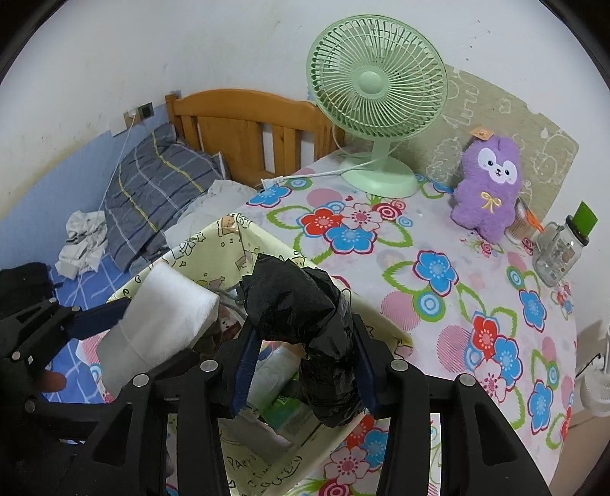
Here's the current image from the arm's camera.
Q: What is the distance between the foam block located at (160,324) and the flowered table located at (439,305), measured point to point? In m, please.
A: 0.301
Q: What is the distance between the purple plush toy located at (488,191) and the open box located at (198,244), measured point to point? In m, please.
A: 0.457
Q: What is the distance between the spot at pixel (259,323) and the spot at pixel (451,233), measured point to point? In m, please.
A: 0.390
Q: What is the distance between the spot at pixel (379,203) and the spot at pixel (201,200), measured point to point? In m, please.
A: 0.566
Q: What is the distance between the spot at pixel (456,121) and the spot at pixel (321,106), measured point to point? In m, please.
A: 0.303
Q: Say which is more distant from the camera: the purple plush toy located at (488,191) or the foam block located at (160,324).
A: purple plush toy
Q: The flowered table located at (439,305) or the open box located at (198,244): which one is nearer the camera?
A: open box
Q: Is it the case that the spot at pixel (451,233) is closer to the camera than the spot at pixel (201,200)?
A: yes
